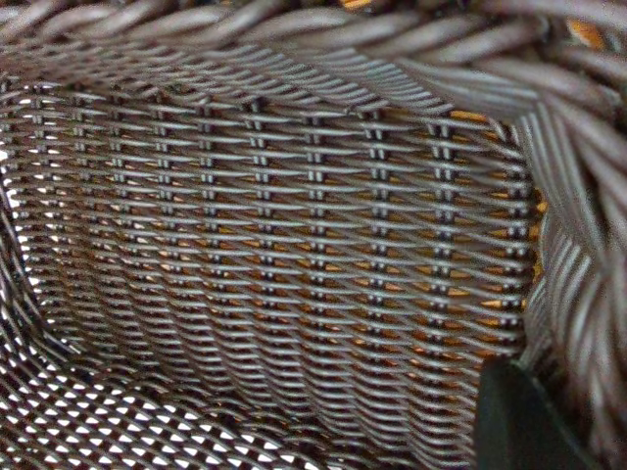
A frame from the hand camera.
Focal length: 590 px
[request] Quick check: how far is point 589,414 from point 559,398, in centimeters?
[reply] 0.9 cm
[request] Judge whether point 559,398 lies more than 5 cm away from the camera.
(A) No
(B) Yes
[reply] (B) Yes
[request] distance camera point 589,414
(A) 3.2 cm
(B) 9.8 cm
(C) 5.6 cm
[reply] (B) 9.8 cm
